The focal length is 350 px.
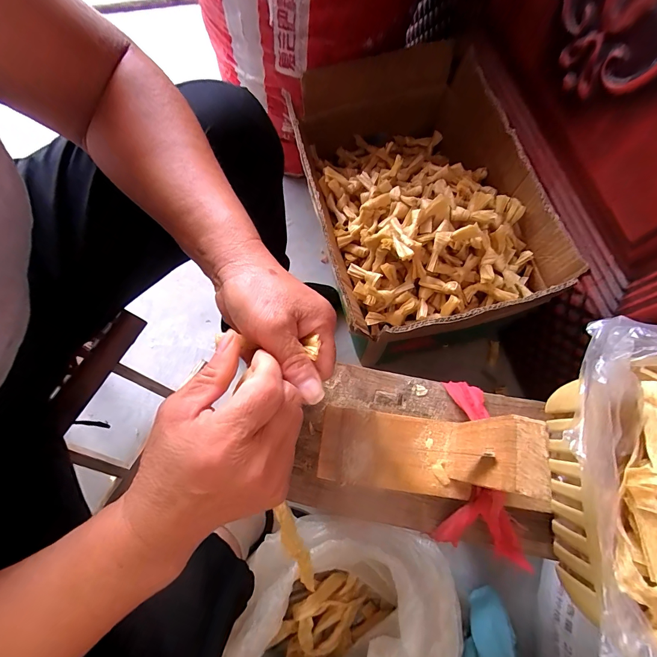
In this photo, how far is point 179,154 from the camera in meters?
0.259

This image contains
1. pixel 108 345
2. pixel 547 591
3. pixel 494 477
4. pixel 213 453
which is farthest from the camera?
pixel 547 591

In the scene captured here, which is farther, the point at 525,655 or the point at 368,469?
the point at 525,655

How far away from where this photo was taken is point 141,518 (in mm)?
188

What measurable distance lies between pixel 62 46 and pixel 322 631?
2.393 feet

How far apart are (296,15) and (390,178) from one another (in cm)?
25.9

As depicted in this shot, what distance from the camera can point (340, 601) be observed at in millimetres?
503

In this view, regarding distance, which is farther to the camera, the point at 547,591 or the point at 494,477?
the point at 547,591

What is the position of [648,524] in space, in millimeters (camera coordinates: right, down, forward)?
(178, 109, 192)

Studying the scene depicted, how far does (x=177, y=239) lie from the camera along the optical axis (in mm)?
278

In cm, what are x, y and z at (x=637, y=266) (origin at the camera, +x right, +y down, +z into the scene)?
(35.3, -7.0, 39.5)

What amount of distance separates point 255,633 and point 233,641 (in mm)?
31

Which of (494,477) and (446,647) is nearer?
(494,477)

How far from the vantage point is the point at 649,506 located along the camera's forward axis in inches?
7.46

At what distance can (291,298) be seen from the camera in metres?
0.229

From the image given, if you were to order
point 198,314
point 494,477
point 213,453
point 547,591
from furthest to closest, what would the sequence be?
point 198,314 → point 547,591 → point 494,477 → point 213,453

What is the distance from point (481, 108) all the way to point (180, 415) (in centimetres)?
63.7

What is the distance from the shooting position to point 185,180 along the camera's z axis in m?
0.254

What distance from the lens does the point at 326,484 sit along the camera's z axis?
0.296 m

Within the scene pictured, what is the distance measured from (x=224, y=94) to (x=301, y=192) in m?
0.463

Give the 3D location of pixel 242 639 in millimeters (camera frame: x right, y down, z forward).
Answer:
(-104, 375, 417)

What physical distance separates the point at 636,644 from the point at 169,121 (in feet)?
1.419

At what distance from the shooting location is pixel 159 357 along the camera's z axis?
0.698 meters
